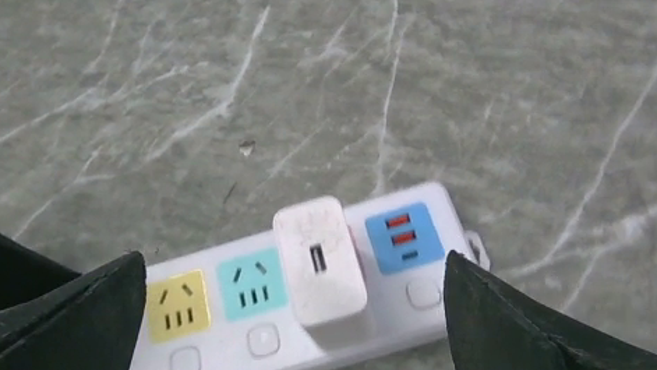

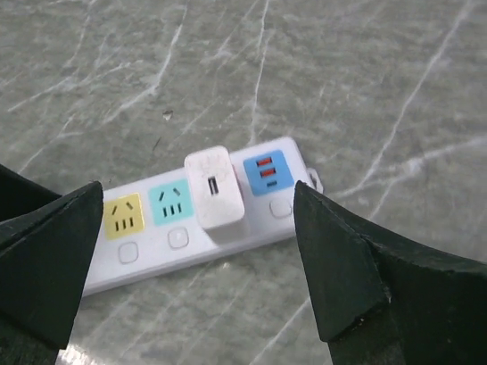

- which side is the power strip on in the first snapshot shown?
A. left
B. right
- A.
